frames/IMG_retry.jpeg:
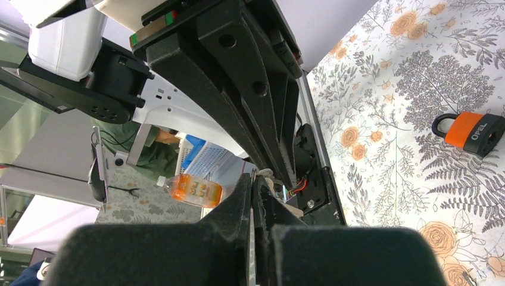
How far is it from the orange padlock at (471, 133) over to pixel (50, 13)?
0.443 metres

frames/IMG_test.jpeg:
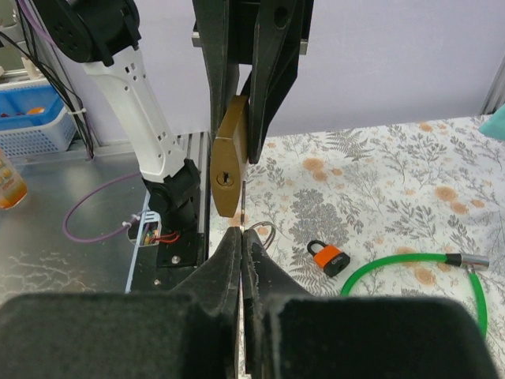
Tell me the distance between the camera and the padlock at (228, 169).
0.180 metres

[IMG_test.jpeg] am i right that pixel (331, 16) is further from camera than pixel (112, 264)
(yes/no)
yes

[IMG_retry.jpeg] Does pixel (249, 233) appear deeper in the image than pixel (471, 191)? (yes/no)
no

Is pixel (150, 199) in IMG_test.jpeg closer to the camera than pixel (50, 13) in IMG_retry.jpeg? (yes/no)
no

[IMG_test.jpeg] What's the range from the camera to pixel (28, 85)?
0.921 metres

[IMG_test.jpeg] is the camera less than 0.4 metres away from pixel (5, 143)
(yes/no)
no

